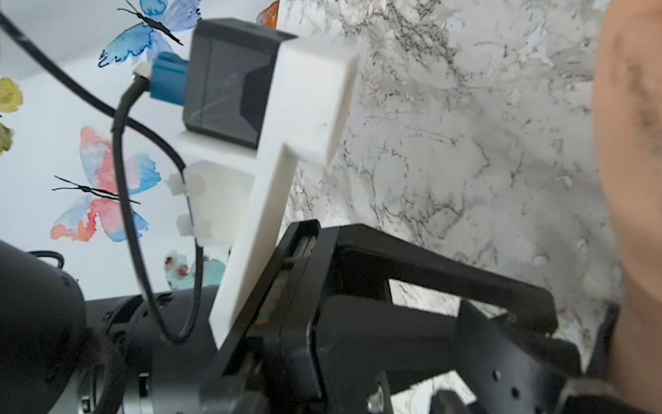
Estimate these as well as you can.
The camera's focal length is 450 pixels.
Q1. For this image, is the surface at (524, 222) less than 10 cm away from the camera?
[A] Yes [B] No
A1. B

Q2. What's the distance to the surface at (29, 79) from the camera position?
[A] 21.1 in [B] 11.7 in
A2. A

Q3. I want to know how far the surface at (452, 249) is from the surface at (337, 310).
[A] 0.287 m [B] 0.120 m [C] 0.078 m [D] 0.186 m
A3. B

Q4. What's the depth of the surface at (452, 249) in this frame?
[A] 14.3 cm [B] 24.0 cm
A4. B

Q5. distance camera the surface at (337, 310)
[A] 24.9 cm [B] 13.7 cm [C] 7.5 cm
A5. B

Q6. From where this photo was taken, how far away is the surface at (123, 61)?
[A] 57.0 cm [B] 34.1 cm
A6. A

